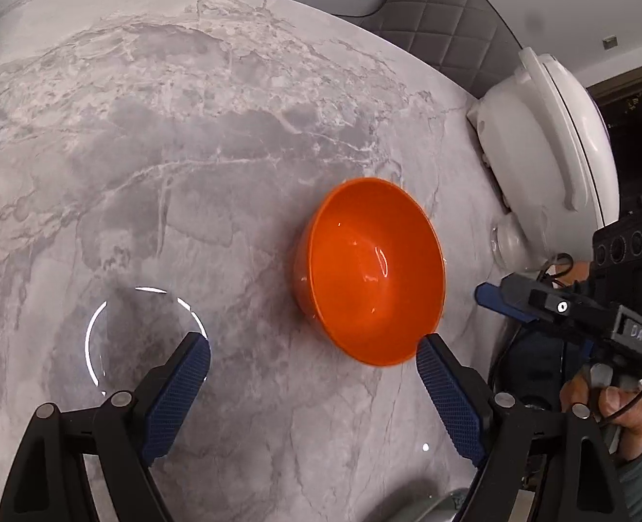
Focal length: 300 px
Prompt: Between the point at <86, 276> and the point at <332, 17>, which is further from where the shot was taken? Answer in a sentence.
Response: Of the point at <332, 17> and the point at <86, 276>, the more distant from the viewpoint is the point at <332, 17>.

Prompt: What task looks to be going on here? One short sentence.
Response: A gripper is being moved in to pick up the orange bowl.

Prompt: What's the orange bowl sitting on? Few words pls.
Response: a grey marbled tabletop

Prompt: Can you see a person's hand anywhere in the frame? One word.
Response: Yes

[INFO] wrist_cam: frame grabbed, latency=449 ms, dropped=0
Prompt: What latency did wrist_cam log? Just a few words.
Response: 449 ms

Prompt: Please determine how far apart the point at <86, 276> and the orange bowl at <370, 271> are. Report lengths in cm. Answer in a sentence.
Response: As the crow flies, the point at <86, 276> to the orange bowl at <370, 271> is 18.6 cm.

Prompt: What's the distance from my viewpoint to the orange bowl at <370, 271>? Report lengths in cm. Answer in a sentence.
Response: In camera coordinates, the orange bowl at <370, 271> has a depth of 21.7 cm.

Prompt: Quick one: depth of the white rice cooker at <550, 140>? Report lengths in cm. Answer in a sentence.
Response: The camera's distance to the white rice cooker at <550, 140> comes out to 26.9 cm.

